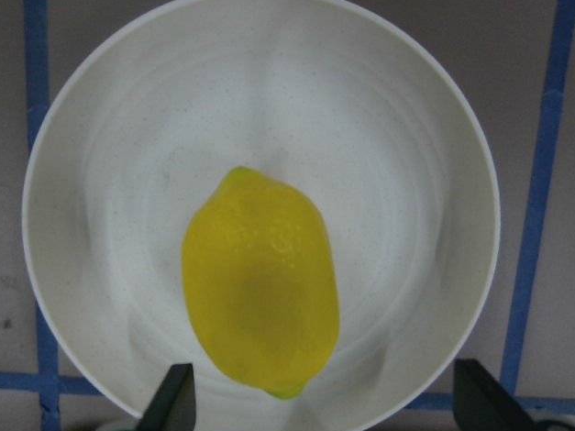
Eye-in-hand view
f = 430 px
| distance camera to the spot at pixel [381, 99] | 7.4 in |
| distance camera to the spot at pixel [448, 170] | 7.4 in |
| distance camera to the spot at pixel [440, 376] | 8.7 in |
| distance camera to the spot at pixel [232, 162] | 7.7 in |
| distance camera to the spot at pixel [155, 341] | 8.1 in |
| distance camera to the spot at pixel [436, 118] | 7.2 in |
